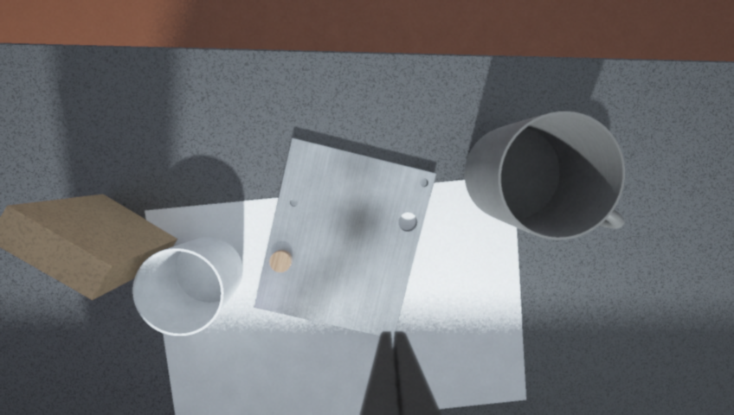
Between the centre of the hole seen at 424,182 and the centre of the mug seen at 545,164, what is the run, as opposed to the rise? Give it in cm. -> 8.7 centimetres
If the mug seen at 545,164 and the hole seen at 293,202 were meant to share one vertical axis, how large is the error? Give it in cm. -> 21.1 centimetres
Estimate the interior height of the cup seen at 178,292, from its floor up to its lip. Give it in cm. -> 7.0 centimetres
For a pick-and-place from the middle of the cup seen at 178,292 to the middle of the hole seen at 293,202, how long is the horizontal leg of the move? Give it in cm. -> 10.8 centimetres
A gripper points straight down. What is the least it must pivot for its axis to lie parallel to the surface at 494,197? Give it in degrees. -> 0°
